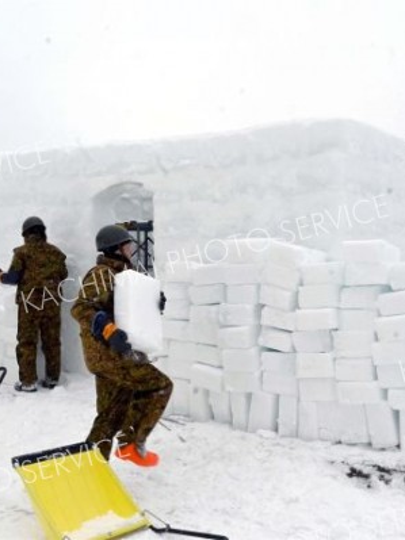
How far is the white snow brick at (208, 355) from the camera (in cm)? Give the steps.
Endpoints: (192, 353), (221, 357)
Real size ~ 24.5 cm
Apparent size = sqrt((221 - 192)**2 + (357 - 353)**2) = 29 px
Focal length ~ 580 px
Depth = focal length * real size / apparent size = 580 * 24.5 / 29 = 490.0 cm
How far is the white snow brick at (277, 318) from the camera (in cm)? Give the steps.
Endpoints: (260, 315), (294, 322)
Real size ~ 26.4 cm
Apparent size = sqrt((294 - 260)**2 + (322 - 315)**2) = 35 px
Depth = focal length * real size / apparent size = 580 * 26.4 / 35 = 437.5 cm
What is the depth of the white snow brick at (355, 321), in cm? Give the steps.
Endpoints: (338, 316), (376, 316)
Real size ~ 27.4 cm
Apparent size = 376 - 338 = 38 px
Depth = focal length * real size / apparent size = 580 * 27.4 / 38 = 418.2 cm
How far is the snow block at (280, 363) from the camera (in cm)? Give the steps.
Endpoints: (261, 361), (295, 364)
Real size ~ 26.6 cm
Apparent size = sqrt((295 - 261)**2 + (364 - 361)**2) = 34 px
Depth = focal length * real size / apparent size = 580 * 26.6 / 34 = 453.8 cm
